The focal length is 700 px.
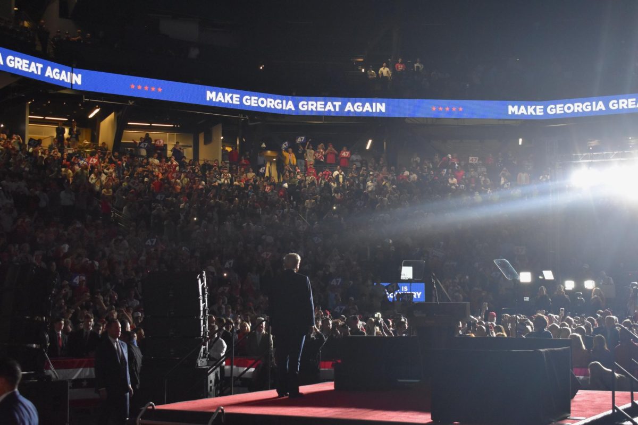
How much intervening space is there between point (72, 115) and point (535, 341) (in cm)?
3099

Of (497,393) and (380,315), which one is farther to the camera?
(380,315)

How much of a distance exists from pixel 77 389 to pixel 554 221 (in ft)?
56.1

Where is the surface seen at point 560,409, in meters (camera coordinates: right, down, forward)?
(2.05, 1.67, 5.97)

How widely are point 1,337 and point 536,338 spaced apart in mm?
5814

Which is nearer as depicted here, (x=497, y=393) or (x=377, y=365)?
(x=497, y=393)

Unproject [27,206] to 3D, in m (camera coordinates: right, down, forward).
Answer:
(-8.21, -0.17, 19.83)

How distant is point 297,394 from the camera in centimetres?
785

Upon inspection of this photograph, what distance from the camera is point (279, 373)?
7.88 metres

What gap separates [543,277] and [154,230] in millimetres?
12136

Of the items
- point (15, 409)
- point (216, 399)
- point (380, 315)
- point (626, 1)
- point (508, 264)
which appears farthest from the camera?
point (626, 1)

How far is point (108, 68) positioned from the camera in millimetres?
28047

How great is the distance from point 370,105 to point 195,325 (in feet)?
77.0

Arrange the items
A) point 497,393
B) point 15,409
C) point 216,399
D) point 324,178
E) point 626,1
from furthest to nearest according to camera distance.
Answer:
1. point 626,1
2. point 324,178
3. point 216,399
4. point 497,393
5. point 15,409

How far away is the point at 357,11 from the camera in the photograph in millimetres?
35656

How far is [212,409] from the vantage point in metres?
6.89

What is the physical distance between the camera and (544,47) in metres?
37.8

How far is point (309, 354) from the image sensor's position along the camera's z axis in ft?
36.5

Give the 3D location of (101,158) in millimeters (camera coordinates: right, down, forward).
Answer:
(-8334, -2086, 26922)

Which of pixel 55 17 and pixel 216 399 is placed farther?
pixel 55 17

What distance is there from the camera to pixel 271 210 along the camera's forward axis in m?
24.0

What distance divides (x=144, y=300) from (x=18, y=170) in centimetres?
1209

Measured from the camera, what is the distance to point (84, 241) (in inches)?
712
